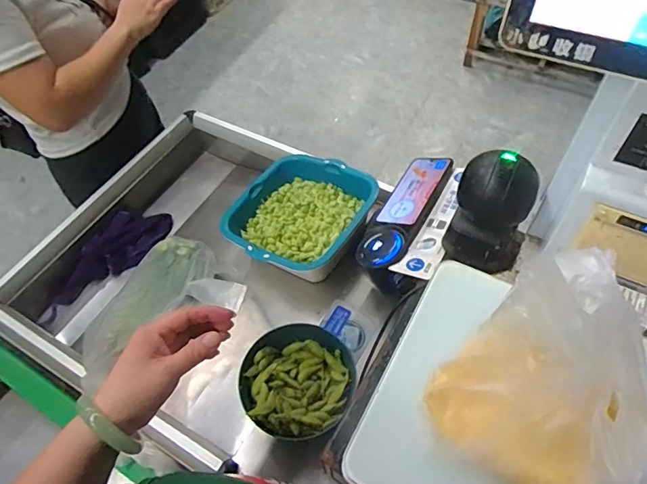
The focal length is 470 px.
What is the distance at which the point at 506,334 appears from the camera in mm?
371

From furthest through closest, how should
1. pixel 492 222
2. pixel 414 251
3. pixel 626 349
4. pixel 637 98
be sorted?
pixel 414 251 > pixel 492 222 > pixel 637 98 > pixel 626 349

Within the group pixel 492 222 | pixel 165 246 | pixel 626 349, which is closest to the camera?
pixel 626 349

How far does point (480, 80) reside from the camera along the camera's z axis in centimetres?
250.5

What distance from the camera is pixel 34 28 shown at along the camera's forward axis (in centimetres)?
82.1

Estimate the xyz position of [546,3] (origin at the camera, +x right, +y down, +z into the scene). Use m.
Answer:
(0.175, -0.187, 0.371)

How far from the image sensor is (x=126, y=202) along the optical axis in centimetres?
96.8

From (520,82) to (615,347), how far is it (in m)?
2.526

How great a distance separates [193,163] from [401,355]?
29.95 inches

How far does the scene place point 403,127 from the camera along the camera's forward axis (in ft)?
7.441

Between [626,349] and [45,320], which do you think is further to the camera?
[45,320]

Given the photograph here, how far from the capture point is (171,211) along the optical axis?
0.997 meters

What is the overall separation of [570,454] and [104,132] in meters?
1.023

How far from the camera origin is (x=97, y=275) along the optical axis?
0.888m

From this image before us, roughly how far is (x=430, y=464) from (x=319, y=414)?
0.211 metres

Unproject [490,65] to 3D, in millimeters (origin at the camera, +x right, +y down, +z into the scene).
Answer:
(901, -952, 2550)

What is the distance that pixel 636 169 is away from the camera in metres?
0.469

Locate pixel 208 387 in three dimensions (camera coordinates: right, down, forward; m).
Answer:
(-0.179, 0.227, 0.736)

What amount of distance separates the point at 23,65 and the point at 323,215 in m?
0.552

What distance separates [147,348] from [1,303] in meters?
0.554

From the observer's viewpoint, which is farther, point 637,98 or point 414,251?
point 414,251

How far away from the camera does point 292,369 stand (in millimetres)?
670

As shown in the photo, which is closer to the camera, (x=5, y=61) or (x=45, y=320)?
(x=5, y=61)
